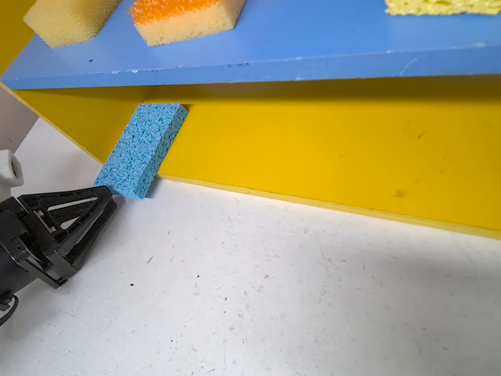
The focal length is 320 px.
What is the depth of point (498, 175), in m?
0.222
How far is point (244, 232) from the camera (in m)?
0.300
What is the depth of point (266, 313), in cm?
25.7
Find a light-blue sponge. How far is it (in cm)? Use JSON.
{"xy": [134, 161], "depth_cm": 36.8}
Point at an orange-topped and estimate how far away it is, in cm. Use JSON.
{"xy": [190, 1], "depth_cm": 17.6}
